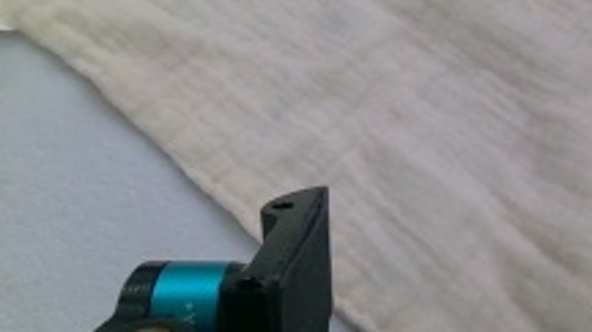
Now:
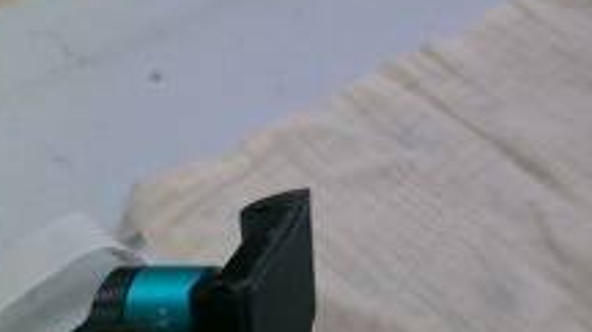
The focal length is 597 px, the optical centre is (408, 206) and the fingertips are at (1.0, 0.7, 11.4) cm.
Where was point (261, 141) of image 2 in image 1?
out of view
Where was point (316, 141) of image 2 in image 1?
out of view
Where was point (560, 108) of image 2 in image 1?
out of view
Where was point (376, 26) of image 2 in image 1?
out of view
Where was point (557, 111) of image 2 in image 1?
out of view
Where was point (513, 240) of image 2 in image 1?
out of view
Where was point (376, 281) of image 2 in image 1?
[206, 15]
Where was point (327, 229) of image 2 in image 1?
out of view
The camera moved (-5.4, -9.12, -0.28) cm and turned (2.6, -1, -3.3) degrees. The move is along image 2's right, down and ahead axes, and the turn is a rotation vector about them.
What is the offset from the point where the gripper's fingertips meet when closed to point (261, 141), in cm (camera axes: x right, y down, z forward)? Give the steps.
Same point in image 1: out of view, so can't triangulate
Depth by eye ~ 25.9 cm
Right of the camera = (x - centre x) * depth / focal length = (261 - 408) * 25.9 / 597 = -6.4 cm
Down from the camera = (y - centre y) * depth / focal length = (141 - 206) * 25.9 / 597 = -2.8 cm
From the fingertips = (right, down, depth) - fingertips = (-6.4, -2.8, 25.9) - (1.0, 0.7, 11.4) = (-7.4, -3.5, 14.5) cm
Between the fingers? no
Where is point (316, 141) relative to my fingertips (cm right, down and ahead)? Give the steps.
Same point in image 1: out of view, so can't triangulate
Depth by eye ~ 26.2 cm
Right of the camera = (x - centre x) * depth / focal length = (316 - 408) * 26.2 / 597 = -4.0 cm
Down from the camera = (y - centre y) * depth / focal length = (141 - 206) * 26.2 / 597 = -2.9 cm
From the fingertips = (right, down, depth) - fingertips = (-4.0, -2.9, 26.2) - (1.0, 0.7, 11.4) = (-5.0, -3.6, 14.8) cm
Between the fingers? no
